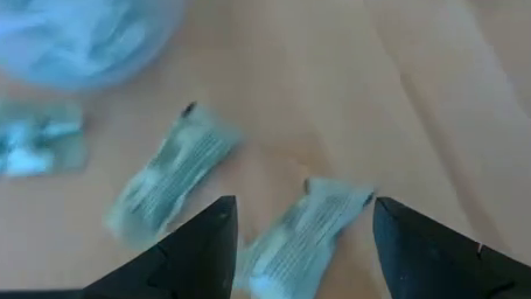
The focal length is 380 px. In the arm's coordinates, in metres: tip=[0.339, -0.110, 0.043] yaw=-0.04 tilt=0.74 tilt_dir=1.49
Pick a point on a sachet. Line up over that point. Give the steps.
Sachet: pixel (298, 249)
Where the gripper would land: (298, 230)
Error right in the image ≈ -0.001 m
Error up in the image ≈ -0.006 m
Image right, in the arm's axes = (cos(yaw), sin(yaw)) = (cos(-0.04), sin(-0.04)) = (0.999, -0.040)
Image up, in the arm's axes = (-sin(yaw), cos(yaw)) = (0.040, 0.999)
Move = error right · image right + error up · image up = -0.001 · (0.999, -0.040) + (-0.006) · (0.040, 0.999) = (-0.001, -0.006) m
New position = tip + move = (0.339, -0.110) + (-0.001, -0.006) = (0.338, -0.116) m
Length of the move = √((-0.001)² + (-0.006)²) = 0.006 m
Lined up before the move (within 0.02 m)? 0.006 < 0.02, so yes
